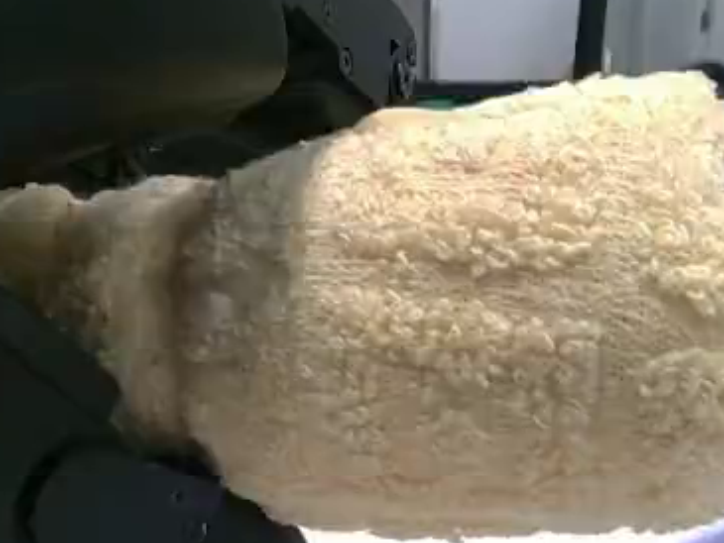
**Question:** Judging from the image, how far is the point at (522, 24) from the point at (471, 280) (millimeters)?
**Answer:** About 1807 millimetres.

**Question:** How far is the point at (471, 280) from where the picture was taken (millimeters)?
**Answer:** Its depth is about 93 millimetres.

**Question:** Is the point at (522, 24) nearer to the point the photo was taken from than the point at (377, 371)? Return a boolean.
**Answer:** False

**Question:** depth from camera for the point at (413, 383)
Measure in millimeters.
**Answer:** It's about 91 millimetres away.

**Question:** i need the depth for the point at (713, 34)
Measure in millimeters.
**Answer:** Maybe 1675 millimetres.

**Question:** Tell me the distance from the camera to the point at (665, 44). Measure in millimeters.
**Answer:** 1719 millimetres from the camera.

